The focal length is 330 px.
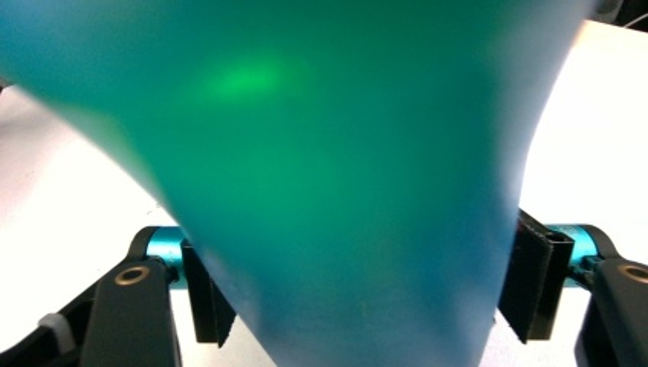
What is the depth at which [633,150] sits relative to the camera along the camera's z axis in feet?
0.630

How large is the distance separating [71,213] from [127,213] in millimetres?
52

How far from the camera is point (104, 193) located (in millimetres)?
257

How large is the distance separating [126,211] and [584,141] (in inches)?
12.17

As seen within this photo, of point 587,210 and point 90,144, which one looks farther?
point 90,144

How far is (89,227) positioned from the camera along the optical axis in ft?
0.769

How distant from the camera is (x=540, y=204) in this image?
0.179m

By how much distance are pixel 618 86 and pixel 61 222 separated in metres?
0.411

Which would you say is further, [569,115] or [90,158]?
[90,158]

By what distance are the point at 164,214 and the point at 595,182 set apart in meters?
0.265

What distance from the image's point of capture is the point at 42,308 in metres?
0.194

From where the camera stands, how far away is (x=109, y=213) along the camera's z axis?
9.47 inches

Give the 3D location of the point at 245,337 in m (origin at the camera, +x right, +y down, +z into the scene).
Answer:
(-0.038, 0.075, 0.160)

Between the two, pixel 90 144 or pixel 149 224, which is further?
pixel 90 144

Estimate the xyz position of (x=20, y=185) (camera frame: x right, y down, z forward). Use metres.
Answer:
(-0.265, 0.002, 0.288)

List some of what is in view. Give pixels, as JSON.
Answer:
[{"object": "bottle", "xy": [336, 153]}]

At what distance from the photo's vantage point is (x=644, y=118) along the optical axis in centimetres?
20.7

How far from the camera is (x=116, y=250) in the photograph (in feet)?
0.702
